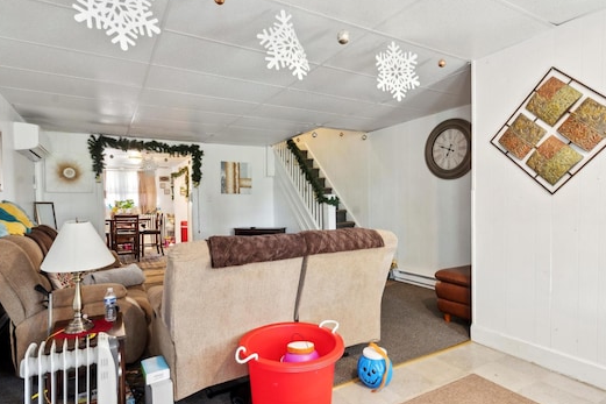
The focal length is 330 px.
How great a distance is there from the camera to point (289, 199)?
22.0 feet

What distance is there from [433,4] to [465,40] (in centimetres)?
66

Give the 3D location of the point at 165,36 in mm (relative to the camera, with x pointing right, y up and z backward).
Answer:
(-953, 1148, -2282)

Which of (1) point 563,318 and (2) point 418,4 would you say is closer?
(2) point 418,4

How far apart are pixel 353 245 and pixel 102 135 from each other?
504 cm

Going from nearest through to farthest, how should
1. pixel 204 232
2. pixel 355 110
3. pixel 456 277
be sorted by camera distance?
pixel 456 277 < pixel 355 110 < pixel 204 232

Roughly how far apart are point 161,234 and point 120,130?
130 inches

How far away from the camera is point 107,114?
4.21 metres

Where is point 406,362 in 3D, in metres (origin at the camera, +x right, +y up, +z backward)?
(0.77, -1.19, -2.54)

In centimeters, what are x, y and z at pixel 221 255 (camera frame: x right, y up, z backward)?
(-45, -29, -184)

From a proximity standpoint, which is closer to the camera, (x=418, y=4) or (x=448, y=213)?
(x=418, y=4)

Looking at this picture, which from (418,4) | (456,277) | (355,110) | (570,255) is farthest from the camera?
(355,110)

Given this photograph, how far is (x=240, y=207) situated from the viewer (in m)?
6.91

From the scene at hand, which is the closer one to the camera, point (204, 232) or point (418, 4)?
point (418, 4)

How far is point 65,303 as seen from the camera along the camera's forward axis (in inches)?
85.9

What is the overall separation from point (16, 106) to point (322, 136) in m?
4.85

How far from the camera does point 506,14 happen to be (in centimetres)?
217

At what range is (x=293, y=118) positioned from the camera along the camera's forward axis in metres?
4.64

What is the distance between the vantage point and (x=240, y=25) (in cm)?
216

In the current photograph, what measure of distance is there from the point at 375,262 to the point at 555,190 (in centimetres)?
138

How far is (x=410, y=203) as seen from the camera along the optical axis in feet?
16.3

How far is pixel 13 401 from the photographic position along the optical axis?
205cm

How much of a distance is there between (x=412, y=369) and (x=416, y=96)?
109 inches
